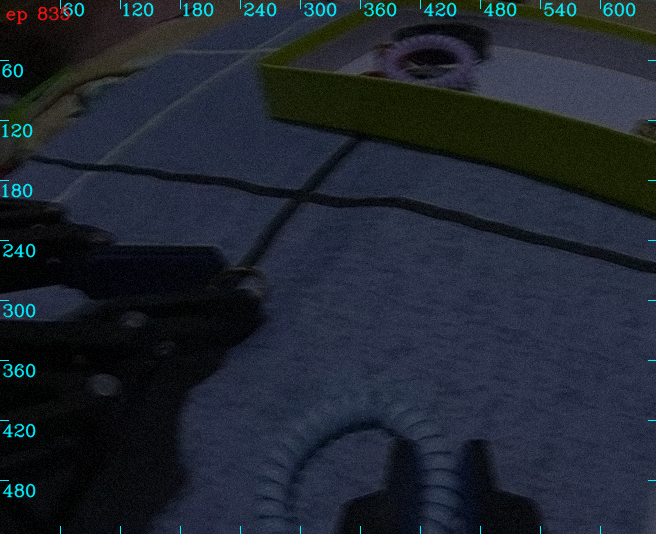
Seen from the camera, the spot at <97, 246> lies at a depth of 15.6 centimeters.
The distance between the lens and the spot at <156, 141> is 29.3 centimeters.
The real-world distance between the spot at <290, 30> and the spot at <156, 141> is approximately 18.6 centimeters.
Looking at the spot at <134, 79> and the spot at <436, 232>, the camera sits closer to the spot at <436, 232>.
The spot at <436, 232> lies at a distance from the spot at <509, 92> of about 13.0 centimeters.
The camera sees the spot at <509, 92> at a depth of 25.7 centimeters.
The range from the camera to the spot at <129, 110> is 34.8 centimeters.
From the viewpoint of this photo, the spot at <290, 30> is 41.0 centimeters away.
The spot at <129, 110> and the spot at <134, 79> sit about 7.6 centimeters from each other.
